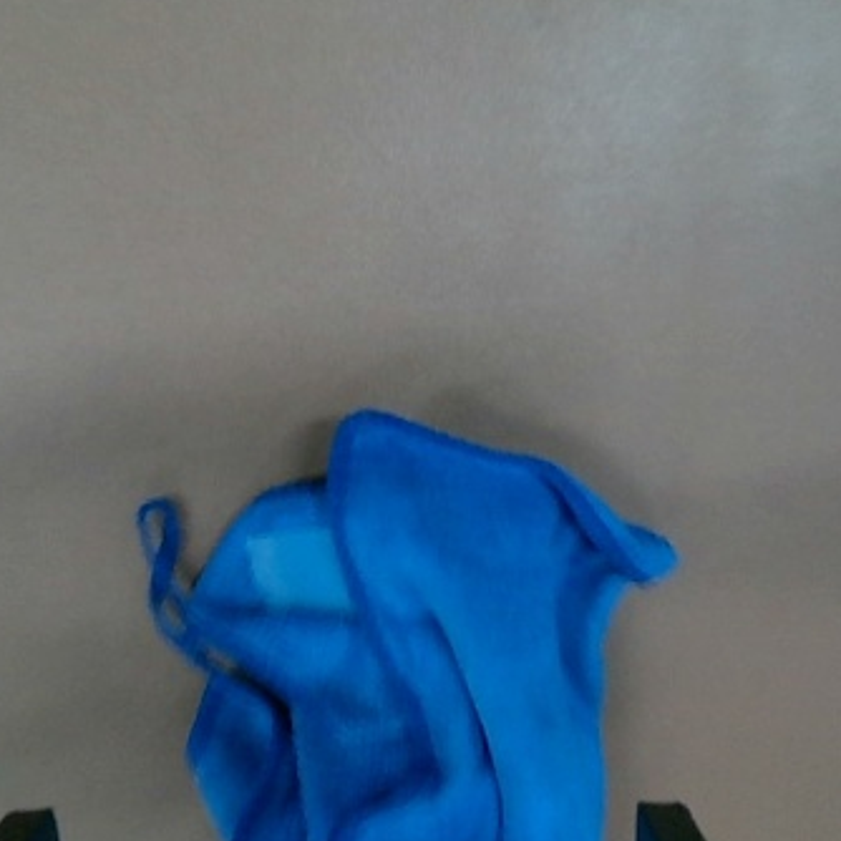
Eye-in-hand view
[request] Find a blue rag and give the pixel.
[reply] (411,744)
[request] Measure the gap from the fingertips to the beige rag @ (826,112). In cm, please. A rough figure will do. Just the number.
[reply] not in view
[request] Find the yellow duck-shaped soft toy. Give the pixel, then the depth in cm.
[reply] no yellow duck-shaped soft toy visible
